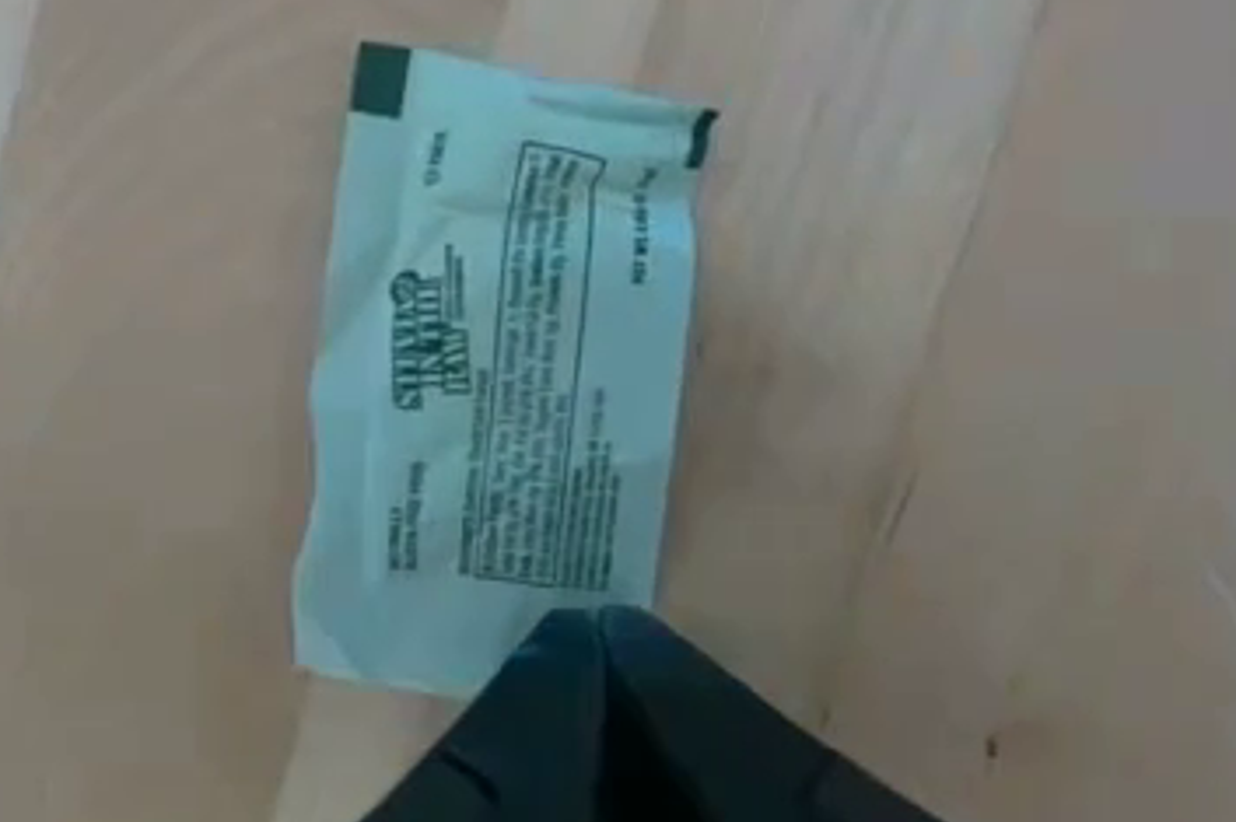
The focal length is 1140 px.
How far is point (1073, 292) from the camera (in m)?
0.08
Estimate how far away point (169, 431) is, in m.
0.10
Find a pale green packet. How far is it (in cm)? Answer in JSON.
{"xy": [509, 250], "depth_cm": 8.9}
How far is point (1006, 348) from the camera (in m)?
0.08
